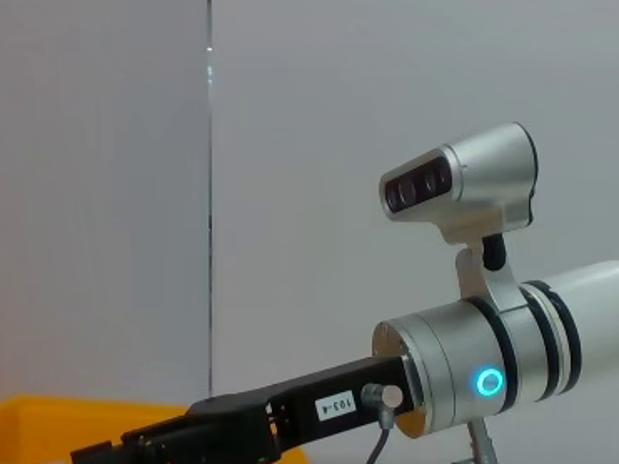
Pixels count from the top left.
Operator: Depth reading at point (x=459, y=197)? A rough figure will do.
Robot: Approx. 48 centimeters.
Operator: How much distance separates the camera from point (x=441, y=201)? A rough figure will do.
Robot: Approx. 49 centimeters.
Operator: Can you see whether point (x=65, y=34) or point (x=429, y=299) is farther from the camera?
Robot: Point (x=429, y=299).
